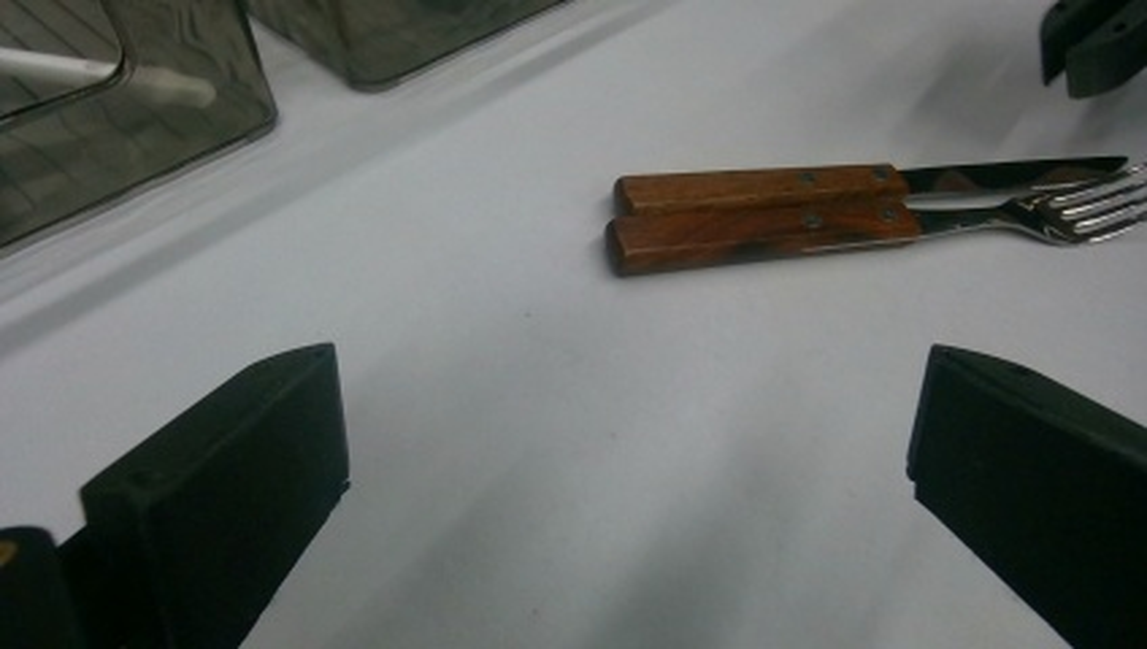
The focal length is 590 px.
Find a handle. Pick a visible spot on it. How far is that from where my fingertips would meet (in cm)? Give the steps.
Where the fingertips would meet: at (623, 363), depth ≈ 11.4 cm
Handle: at (685, 239), depth ≈ 16.9 cm
Ahead = object depth − fingertip depth = 16.9 − 11.4 = 5.5 cm
Right of the fingertips ≈ 2.3 cm
Down from the fingertips ≈ -3.2 cm
Distance = √(ahead² + right² + down²) = √(5.5² + 2.3² + (-3.2)²) = 6.8 cm
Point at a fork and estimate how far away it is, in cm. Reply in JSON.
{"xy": [1078, 214], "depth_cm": 20.0}
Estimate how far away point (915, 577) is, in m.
0.128
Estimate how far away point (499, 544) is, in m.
0.123
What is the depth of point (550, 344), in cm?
15.4
